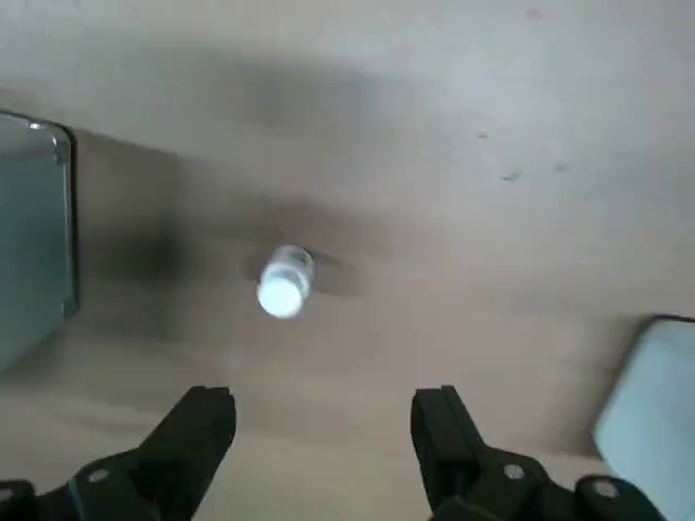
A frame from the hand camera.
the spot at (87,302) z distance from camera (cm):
36
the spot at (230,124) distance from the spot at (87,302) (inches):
8
